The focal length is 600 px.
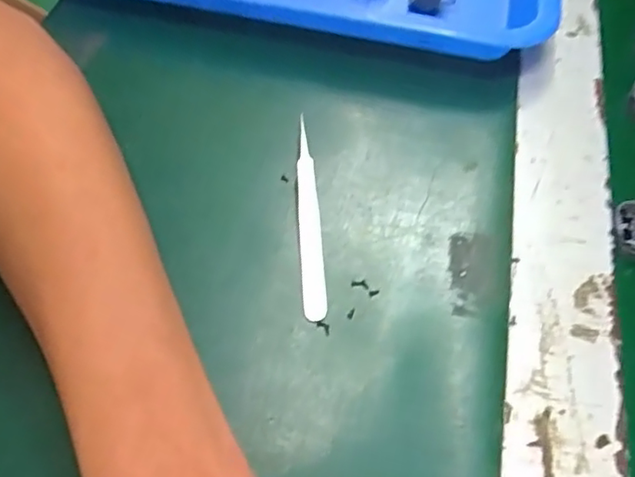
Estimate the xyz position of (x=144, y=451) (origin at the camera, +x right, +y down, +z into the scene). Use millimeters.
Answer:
(-54, 67, 191)

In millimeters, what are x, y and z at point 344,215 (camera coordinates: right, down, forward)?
(13, -11, 298)

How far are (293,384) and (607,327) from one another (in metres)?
0.141

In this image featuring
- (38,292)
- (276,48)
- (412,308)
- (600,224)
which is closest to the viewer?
(38,292)

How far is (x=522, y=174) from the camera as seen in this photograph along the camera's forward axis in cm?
31.2

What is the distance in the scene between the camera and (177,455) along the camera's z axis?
195 millimetres

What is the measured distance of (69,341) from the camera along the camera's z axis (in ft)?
0.677

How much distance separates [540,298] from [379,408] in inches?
3.61

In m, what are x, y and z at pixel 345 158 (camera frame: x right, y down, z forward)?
(0.015, -0.043, 0.323)

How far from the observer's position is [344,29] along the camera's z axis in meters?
0.364

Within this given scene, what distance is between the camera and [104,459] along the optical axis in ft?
0.630

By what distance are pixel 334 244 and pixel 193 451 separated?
0.403 feet

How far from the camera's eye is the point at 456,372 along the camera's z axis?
0.251 meters

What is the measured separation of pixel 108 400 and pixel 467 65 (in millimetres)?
277

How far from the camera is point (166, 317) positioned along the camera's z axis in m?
0.230

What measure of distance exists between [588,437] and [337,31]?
26.1cm

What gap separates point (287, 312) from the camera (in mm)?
266

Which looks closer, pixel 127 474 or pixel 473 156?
pixel 127 474

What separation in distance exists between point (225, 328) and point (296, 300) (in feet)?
0.109

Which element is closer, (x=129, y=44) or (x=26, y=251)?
(x=26, y=251)

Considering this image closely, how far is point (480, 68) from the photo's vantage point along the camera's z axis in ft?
1.183

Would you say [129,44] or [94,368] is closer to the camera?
[94,368]

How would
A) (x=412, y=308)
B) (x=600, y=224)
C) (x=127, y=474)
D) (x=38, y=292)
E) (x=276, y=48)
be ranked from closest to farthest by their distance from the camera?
(x=127, y=474)
(x=38, y=292)
(x=412, y=308)
(x=600, y=224)
(x=276, y=48)
